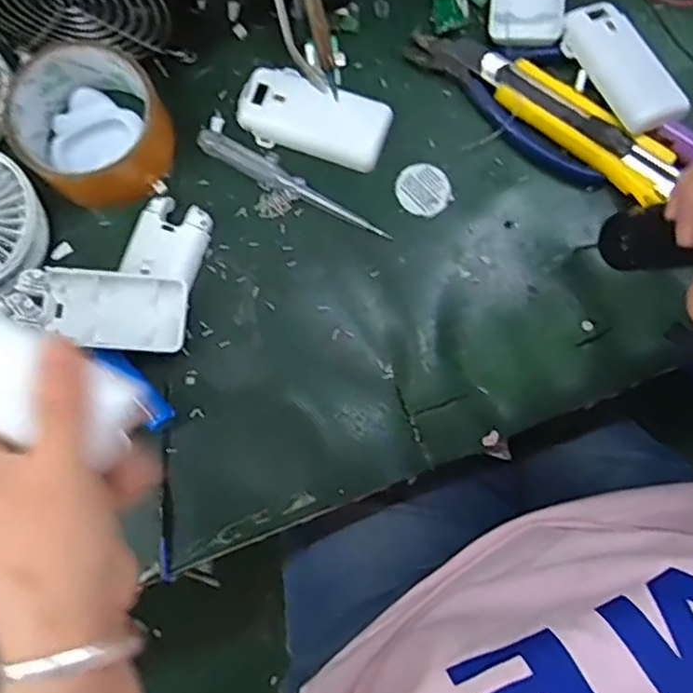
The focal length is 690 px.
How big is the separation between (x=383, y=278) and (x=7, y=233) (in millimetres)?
227

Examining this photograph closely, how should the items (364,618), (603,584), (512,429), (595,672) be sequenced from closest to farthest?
(595,672) < (603,584) < (512,429) < (364,618)

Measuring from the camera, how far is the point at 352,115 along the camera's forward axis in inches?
16.94

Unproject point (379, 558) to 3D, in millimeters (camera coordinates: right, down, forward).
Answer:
(24, 152, 489)

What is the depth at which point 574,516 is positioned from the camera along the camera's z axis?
1.613ft

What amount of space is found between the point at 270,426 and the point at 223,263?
107 mm

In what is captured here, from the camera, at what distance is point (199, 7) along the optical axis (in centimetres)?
45.6

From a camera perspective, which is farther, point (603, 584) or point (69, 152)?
point (69, 152)

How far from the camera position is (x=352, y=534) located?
0.495 meters

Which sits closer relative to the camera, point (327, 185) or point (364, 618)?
point (327, 185)

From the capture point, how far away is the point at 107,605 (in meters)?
0.275

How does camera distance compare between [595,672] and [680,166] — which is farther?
[680,166]

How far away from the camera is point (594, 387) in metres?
0.422

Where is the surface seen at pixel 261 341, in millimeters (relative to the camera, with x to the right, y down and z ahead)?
(-53, -3, 427)

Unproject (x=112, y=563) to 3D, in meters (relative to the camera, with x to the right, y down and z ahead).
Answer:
(-0.096, 0.089, 0.280)

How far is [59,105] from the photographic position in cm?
44.6

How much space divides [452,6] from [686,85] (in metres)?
0.155

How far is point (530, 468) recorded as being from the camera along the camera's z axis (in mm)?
527

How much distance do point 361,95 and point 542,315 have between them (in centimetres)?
18.1

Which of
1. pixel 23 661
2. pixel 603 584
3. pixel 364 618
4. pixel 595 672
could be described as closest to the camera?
pixel 23 661

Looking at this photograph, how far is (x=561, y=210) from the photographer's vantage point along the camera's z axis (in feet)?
1.432

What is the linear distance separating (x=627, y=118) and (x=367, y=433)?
249 millimetres

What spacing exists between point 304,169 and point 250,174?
0.034m
